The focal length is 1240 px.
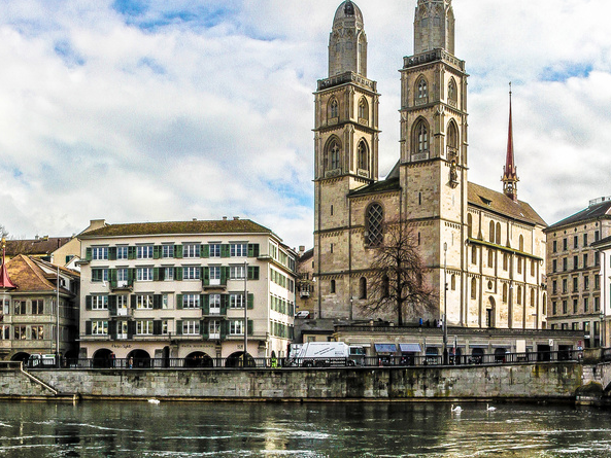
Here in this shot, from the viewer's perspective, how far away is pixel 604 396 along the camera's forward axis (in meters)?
67.7

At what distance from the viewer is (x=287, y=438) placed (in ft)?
160

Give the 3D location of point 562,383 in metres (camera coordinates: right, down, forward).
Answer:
(14.90, 8.95, 70.08)

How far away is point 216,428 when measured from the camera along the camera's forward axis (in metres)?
55.9

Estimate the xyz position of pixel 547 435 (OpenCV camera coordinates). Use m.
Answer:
(9.51, 8.10, 47.37)

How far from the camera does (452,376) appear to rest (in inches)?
2953

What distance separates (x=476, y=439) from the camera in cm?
4608

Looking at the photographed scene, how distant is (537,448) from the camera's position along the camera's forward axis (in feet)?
138

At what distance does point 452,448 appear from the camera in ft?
140

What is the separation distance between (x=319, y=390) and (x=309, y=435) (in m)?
27.8

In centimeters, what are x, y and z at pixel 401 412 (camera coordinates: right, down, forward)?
(531, 992, 6630)

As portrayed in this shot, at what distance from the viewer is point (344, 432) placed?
5177 centimetres

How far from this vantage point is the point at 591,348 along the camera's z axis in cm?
7184
